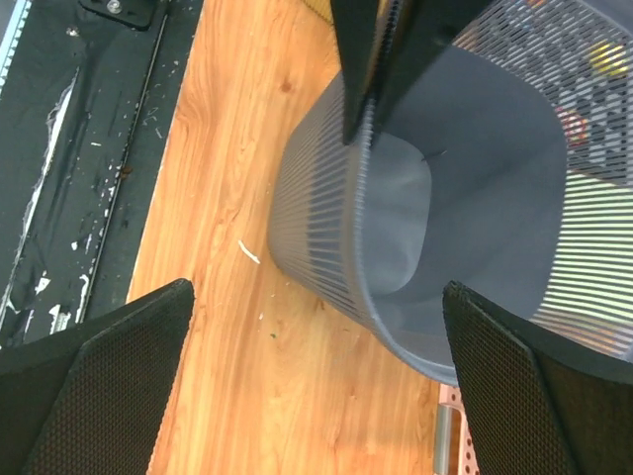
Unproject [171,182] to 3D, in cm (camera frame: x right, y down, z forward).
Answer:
(-15.4, -5.9, 45.9)

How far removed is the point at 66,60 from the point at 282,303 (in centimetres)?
33.5

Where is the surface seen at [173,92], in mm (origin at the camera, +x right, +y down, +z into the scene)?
(-158, -161, 475)

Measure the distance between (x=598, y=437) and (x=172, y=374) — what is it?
0.373ft

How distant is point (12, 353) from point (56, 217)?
0.38 metres

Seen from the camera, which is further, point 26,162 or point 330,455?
point 330,455

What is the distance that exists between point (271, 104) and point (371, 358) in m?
0.33

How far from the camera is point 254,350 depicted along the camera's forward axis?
1.522 ft

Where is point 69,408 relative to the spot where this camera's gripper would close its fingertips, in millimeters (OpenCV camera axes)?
(-47, 14, -67)

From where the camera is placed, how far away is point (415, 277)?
0.51 metres

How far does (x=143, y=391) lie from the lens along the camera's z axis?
113mm

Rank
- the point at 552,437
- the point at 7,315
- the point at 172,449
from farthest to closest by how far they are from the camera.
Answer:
1. the point at 172,449
2. the point at 7,315
3. the point at 552,437

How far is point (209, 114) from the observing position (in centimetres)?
48.3

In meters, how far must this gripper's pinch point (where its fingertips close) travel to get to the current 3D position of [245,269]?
0.33

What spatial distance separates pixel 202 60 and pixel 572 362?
19.79 inches

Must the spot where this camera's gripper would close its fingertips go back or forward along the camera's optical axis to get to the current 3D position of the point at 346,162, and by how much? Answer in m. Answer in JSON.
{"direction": "forward", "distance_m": 0.069}

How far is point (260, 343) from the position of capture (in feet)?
1.53

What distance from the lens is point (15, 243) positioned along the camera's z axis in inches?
15.79

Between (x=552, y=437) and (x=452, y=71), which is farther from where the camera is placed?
(x=452, y=71)

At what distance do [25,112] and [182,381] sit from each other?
0.30 m

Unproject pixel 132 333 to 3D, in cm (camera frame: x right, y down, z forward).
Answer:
(-4.6, 2.4, 10.7)

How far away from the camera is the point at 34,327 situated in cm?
40.0

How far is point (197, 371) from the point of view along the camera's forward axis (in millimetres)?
442

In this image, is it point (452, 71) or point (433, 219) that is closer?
point (452, 71)

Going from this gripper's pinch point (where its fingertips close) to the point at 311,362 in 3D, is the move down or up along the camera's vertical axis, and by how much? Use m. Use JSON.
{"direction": "down", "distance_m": 0.123}

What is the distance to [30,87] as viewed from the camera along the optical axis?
422mm

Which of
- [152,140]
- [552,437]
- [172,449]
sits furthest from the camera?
[152,140]
